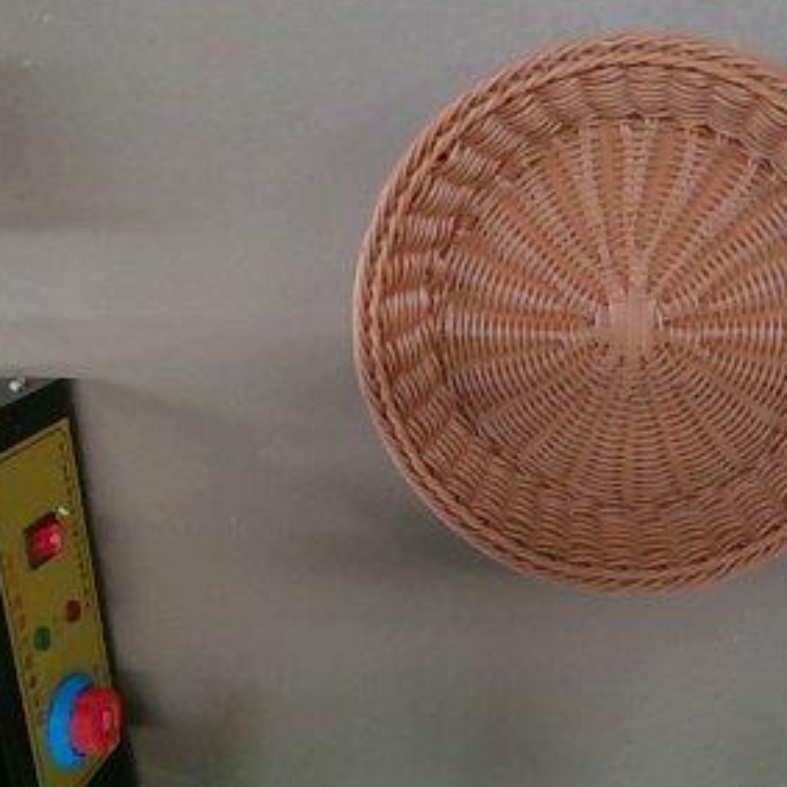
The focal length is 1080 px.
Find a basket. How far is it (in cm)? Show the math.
Location: (635, 290)
Edge pixels: (635, 34), (635, 588)
Size in the image = 588 - 34 = 554 px
Physical size ≈ 28.7 cm
Distance = focal length · physical size / size in the image = 1080 · 28.7 / 554 = 55.9 cm
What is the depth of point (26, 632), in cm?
60.9
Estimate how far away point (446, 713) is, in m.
0.71
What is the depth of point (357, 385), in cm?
64.3
